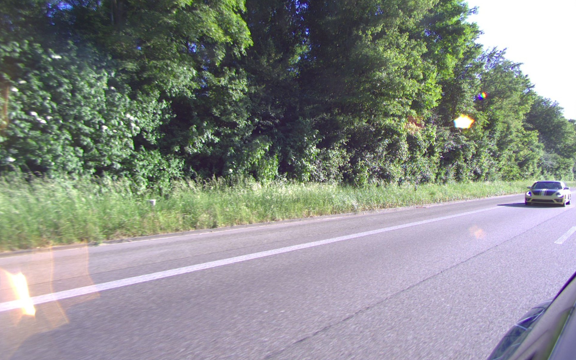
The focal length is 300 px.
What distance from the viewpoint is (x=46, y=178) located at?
7.28 m

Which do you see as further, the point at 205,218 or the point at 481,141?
the point at 481,141

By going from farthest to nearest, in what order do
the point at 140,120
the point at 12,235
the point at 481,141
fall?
1. the point at 481,141
2. the point at 140,120
3. the point at 12,235

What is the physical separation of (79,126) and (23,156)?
1.53 metres

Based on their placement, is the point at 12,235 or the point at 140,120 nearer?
the point at 12,235

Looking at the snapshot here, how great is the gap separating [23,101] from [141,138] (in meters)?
3.60

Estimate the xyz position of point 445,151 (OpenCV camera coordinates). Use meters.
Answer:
(15.31, -2.71, 29.33)

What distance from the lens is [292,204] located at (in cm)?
1089

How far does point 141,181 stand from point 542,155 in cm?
7071

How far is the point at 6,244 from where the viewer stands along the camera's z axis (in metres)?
5.75

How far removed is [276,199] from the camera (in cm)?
1065

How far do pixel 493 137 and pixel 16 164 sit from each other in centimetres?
4461

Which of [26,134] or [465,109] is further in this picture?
[465,109]

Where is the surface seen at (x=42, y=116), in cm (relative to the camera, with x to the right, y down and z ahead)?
(-674, -167, 809)

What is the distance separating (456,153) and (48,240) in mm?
33171

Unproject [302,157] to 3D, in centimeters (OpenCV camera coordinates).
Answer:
(73, -111, 1523)

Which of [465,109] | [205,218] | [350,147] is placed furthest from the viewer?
[465,109]

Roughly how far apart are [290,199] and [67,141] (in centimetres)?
713

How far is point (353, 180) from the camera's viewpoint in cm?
1875

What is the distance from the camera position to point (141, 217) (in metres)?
7.63

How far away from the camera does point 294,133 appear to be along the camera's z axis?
15.1m

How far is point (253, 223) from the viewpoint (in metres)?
9.36

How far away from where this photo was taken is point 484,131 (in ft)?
107
